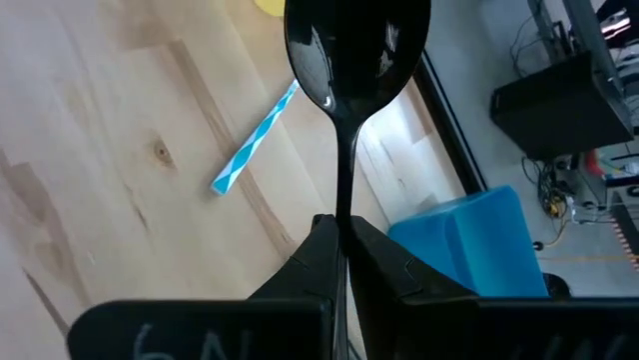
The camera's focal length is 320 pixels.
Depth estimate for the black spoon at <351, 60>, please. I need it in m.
0.093 metres
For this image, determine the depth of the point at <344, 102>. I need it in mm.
96 millimetres
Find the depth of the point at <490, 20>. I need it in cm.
245.7 centimetres
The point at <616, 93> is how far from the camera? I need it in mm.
1886 millimetres
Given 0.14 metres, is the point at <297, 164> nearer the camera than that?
nope
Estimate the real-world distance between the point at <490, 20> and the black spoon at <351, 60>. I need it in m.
2.943 metres
